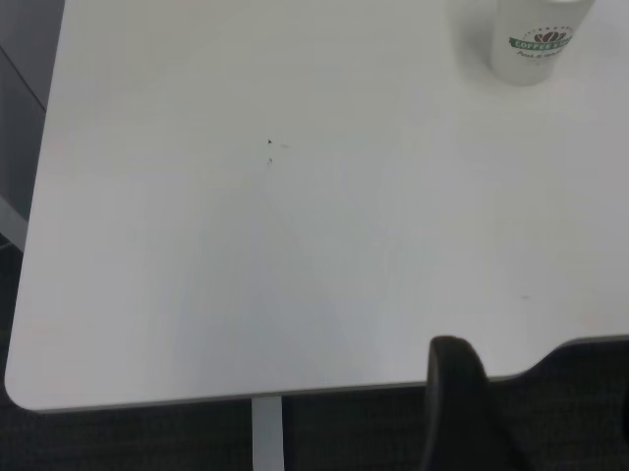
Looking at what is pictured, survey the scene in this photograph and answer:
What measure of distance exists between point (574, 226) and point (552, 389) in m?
0.838

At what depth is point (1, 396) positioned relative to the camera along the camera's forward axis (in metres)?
1.304

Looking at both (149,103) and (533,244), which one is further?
(149,103)

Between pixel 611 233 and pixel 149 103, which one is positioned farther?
pixel 149 103

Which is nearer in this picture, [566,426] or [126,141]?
[126,141]

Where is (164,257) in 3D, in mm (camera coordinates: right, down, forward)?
(-136, 13, 523)

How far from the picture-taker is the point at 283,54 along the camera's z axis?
61.7cm

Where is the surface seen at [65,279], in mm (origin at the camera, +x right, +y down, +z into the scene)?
(-219, 31, 519)

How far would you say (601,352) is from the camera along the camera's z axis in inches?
4.61

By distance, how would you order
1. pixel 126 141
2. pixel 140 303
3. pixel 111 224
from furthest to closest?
pixel 126 141 → pixel 111 224 → pixel 140 303

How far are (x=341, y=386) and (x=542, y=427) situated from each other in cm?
90.2

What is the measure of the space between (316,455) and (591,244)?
852mm

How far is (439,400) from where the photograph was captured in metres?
0.109

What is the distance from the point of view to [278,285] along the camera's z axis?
506 mm

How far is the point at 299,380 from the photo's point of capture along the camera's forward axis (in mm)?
470

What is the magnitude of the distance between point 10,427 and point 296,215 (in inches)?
41.84

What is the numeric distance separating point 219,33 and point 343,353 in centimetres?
36.6

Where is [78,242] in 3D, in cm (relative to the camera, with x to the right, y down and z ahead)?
(-21.4, 0.0, 53.4)

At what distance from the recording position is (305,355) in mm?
478

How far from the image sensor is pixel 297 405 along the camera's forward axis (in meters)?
1.248

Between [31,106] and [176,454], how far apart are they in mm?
726

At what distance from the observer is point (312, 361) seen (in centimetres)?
47.5

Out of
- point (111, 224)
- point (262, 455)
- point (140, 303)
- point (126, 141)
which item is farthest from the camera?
point (262, 455)
